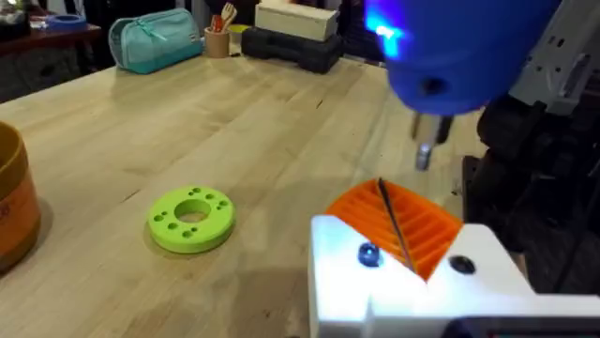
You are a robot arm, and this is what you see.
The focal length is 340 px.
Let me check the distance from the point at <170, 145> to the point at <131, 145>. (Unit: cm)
5 cm
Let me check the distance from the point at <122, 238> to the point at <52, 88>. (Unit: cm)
40 cm
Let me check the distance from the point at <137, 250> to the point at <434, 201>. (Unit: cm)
37 cm
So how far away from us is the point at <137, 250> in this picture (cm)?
34 cm
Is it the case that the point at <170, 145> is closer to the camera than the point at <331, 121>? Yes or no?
Yes
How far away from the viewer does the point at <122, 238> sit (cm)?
35 cm
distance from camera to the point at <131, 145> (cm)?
48 cm
